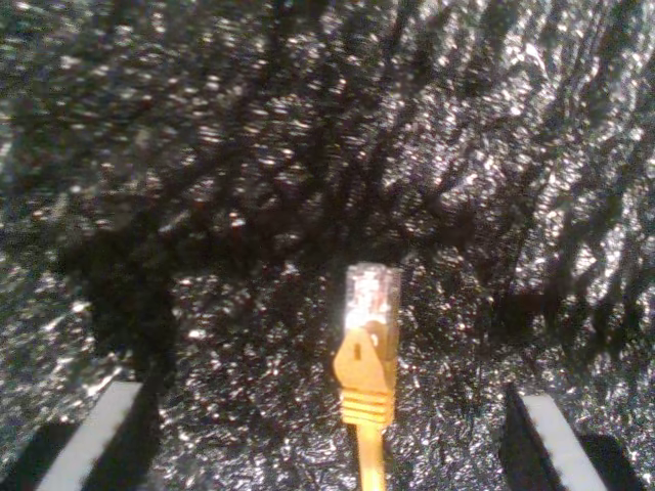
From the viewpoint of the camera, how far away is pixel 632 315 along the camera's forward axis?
156mm

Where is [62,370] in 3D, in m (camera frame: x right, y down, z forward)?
(-0.063, 0.030, 0.146)

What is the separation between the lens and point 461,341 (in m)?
0.154

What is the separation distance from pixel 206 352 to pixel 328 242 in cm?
3.9

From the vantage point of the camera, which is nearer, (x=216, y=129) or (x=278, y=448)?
(x=216, y=129)

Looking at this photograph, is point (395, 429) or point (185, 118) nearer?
point (185, 118)

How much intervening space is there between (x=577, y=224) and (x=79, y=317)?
11.8cm

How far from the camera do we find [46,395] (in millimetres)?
147

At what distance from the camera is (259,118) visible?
0.446ft

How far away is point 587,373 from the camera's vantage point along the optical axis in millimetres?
160

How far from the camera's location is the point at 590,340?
0.514 ft

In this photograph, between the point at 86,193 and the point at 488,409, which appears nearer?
the point at 86,193

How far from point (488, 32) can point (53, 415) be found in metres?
0.132

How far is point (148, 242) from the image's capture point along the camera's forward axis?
14.1 cm

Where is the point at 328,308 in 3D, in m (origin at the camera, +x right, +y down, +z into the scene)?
(-0.002, 0.016, 0.149)

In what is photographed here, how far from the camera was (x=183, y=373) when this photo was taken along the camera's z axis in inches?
5.89

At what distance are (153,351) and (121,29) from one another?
72 millimetres
